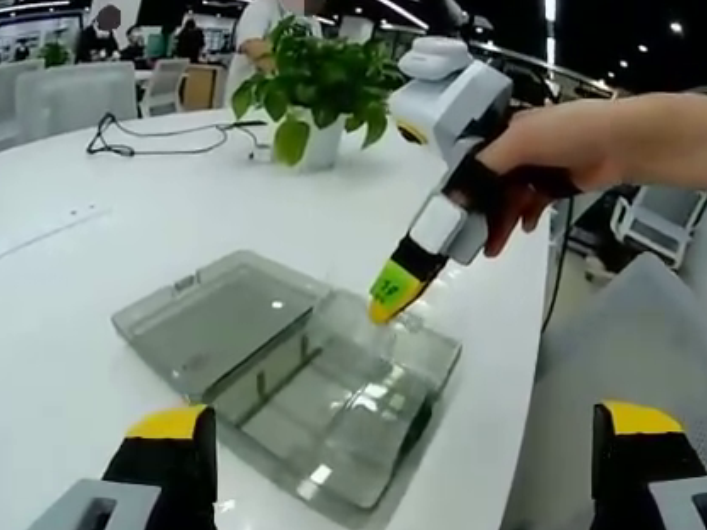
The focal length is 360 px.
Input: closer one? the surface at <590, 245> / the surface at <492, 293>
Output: The surface at <492, 293>
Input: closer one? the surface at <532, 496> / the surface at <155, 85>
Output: The surface at <532, 496>
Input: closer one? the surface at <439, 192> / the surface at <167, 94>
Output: The surface at <439, 192>
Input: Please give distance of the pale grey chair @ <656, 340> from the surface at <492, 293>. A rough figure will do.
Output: 24 cm
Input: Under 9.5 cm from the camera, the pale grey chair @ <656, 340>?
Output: No
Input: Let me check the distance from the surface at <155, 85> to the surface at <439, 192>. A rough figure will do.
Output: 286 cm
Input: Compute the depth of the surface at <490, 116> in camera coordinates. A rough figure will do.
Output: 19 cm
